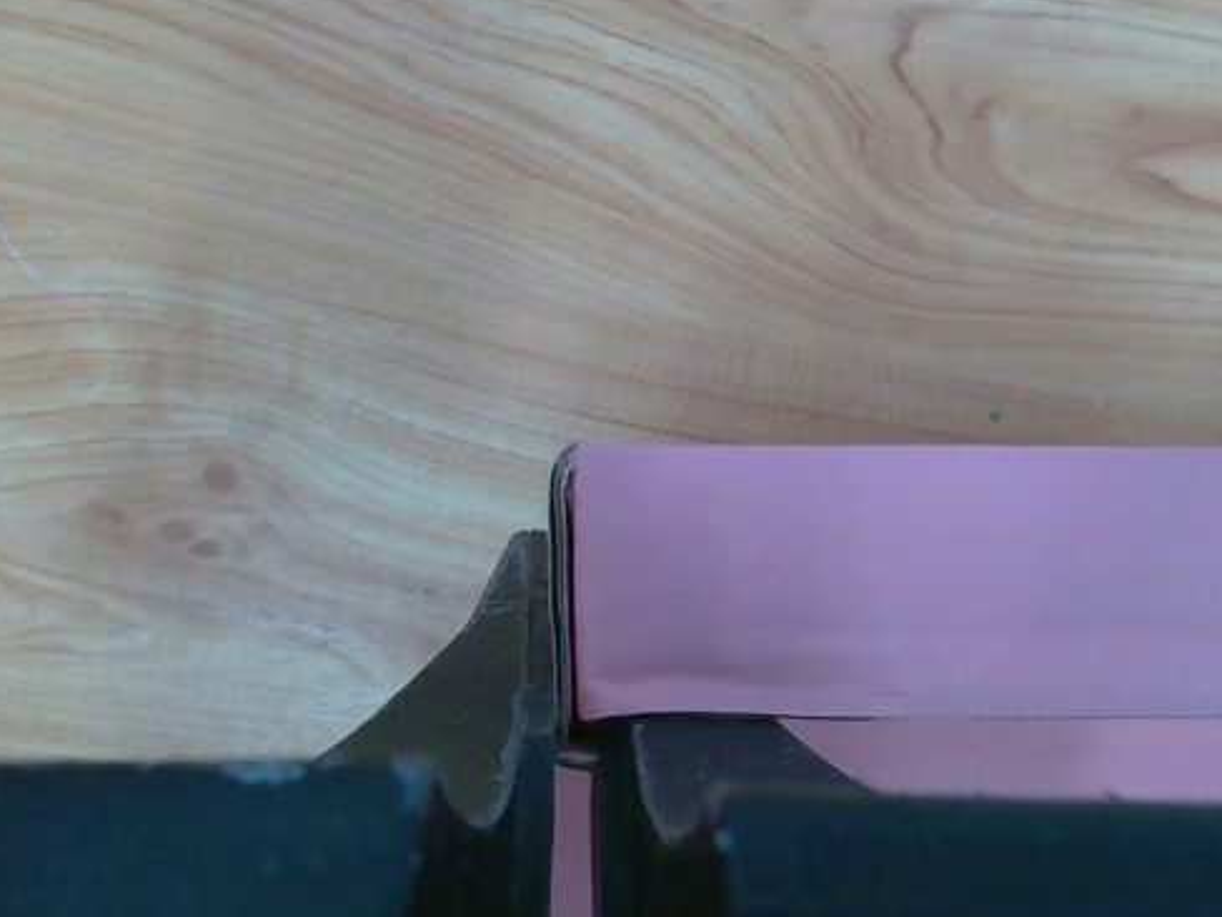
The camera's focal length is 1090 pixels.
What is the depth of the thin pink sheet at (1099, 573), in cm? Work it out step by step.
Real span ≈ 2.1 cm
Opposite edges: (1099, 449), (1099, 715)
Apparent span = 715 - 449 = 266 px
Depth = focal length * real span / apparent span = 1090 * 2.1 / 266 = 8.6 cm
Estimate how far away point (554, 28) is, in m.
0.18
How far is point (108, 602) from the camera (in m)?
0.17
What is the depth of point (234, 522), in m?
0.17
